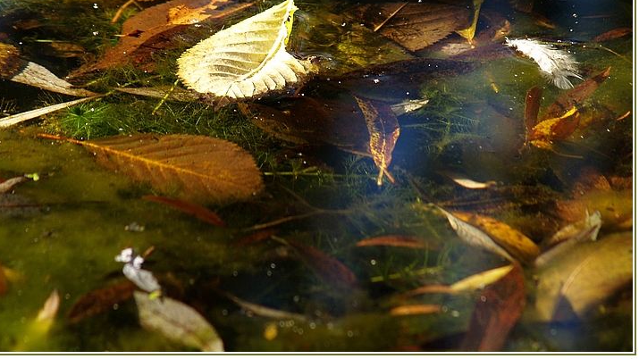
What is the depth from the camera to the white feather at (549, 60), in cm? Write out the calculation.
Edges: (508, 38), (569, 89)
Actual span across the view ≈ 3.6 cm
Apparent span = √((569 - 508)² + (89 - 38)²) = 80 px
Focal length ≈ 10350 px
Distance from the camera = focal length · actual span / apparent span = 10350 · 3.6 / 80 = 465.8 cm
